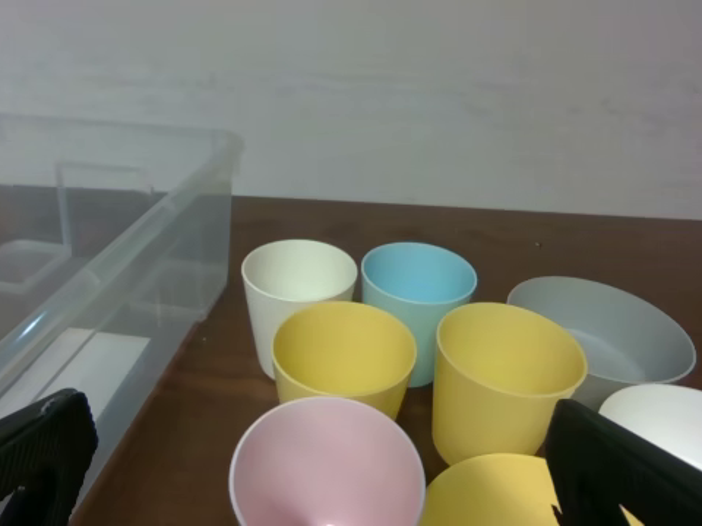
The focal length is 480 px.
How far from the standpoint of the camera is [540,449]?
0.263m

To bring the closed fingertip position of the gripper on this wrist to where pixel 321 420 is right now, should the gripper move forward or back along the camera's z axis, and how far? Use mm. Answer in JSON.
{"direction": "forward", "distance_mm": 124}

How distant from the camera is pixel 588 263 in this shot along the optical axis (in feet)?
1.691

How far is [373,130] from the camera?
0.567 metres

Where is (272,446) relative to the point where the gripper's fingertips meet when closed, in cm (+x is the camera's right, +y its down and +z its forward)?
(-2.7, 4.7, 11.4)

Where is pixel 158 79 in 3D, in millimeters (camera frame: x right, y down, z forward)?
(-223, -213, 531)

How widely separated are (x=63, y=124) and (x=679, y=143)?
65.5 cm

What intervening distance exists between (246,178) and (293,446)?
439mm

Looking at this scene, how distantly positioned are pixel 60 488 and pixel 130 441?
229 mm

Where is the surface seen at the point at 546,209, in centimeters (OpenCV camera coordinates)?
(24.6, -6.8, 62.2)

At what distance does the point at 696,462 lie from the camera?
292 millimetres

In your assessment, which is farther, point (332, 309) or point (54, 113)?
point (54, 113)

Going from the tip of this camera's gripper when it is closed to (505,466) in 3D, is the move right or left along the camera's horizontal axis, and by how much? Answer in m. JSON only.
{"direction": "right", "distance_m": 0.083}

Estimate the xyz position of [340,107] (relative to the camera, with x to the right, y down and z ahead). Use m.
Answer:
(-0.014, -0.181, 0.552)

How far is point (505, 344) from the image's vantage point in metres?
0.299

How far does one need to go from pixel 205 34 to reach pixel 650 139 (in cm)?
52.1

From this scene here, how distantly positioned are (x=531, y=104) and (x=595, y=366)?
1.028ft

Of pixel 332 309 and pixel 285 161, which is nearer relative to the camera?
pixel 332 309

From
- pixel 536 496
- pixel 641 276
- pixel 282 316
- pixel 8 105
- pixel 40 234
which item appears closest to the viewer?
pixel 536 496

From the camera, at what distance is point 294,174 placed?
1.954 feet

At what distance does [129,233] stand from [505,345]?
22.6cm

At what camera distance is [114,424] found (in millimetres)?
271

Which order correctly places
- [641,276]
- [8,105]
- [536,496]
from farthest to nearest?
[8,105] > [641,276] > [536,496]

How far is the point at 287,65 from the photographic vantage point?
20.75 inches

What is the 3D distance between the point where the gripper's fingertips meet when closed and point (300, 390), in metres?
0.131

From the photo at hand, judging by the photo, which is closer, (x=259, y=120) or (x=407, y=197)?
(x=259, y=120)

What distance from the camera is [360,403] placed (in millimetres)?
213
